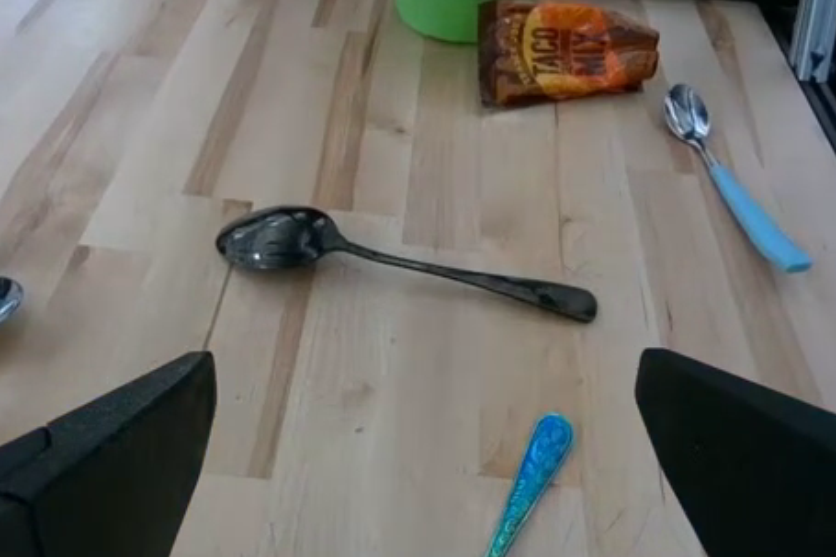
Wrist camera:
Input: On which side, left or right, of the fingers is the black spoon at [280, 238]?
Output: The answer is left.
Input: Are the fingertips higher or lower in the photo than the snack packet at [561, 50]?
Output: The fingertips are lower in the photo.
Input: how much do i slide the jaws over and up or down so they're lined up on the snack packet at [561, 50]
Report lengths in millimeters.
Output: The offset is 117mm to the right and 58mm up.
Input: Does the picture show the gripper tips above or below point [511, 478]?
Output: The gripper tips appear above point [511, 478] in the picture.
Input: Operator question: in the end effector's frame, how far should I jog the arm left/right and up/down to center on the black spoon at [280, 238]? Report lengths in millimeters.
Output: Aligning the claw with the black spoon at [280, 238] in gripper coordinates takes 60mm to the left and 36mm down.
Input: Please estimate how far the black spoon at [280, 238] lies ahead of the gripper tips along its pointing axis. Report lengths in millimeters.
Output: 205mm.
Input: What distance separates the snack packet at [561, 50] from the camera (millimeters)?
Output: About 402mm.
